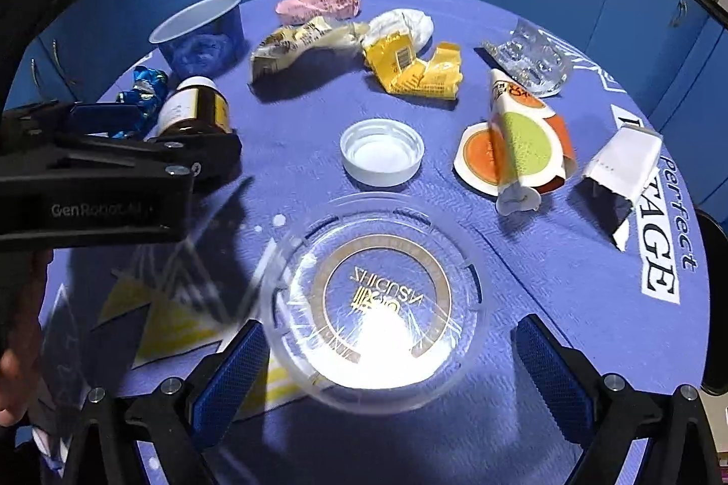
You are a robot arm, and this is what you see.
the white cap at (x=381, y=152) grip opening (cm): 4.0
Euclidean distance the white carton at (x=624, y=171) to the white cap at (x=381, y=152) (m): 0.126
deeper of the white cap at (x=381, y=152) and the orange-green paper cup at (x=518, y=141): white cap
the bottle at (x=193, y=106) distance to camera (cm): 11.8
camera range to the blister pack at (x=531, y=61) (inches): 8.0
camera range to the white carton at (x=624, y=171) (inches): 4.8
